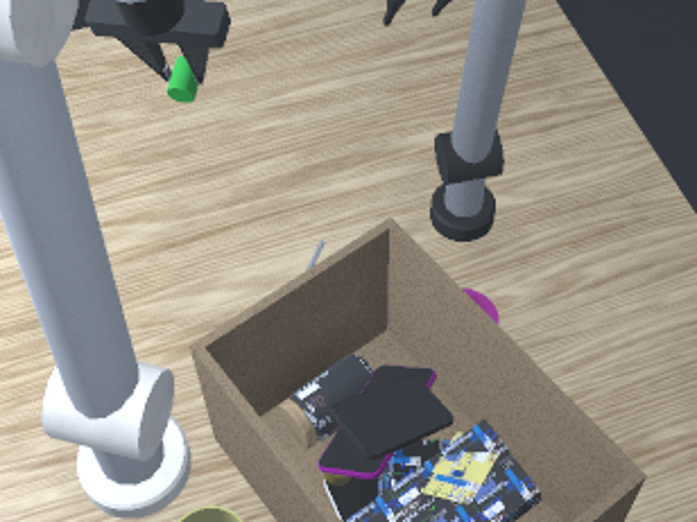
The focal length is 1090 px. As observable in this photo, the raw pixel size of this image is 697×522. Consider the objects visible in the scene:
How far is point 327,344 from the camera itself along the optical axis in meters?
1.282

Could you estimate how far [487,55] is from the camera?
3.693 ft

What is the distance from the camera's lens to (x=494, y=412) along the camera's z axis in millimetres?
1217

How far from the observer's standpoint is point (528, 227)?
1.450m

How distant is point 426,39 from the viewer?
165.0 centimetres

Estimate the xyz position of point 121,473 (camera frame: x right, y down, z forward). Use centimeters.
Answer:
(-24.4, 22.8, 119.6)

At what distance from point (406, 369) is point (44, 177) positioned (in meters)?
0.547

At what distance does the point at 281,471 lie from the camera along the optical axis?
105.3 cm

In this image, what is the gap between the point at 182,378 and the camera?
1.335 meters

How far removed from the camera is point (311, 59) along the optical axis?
163.0cm

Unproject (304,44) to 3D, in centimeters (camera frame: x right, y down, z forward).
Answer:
(-6.6, -33.1, 164.9)

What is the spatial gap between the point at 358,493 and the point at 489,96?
1.533 feet

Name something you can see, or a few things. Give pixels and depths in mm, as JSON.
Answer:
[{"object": "jar", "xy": [317, 396], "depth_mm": 1242}, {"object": "phone", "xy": [390, 416], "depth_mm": 1136}]
